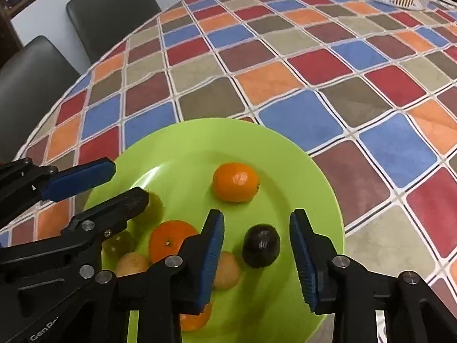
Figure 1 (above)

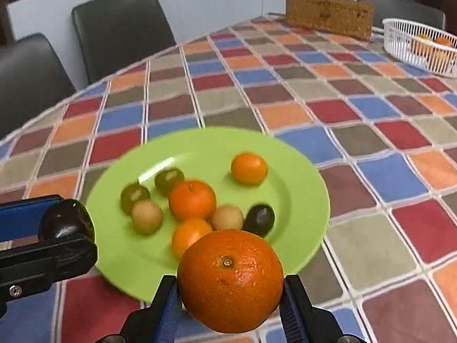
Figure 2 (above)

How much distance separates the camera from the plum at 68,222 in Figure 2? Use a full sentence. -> The camera sees the plum at 68,222 in Figure 2 at a depth of 0.118 meters.
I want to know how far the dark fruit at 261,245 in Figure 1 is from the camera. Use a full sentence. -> Seen from the camera, the dark fruit at 261,245 in Figure 1 lies at a depth of 0.143 meters.
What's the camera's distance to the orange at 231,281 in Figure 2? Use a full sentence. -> The range from the camera to the orange at 231,281 in Figure 2 is 0.100 meters.
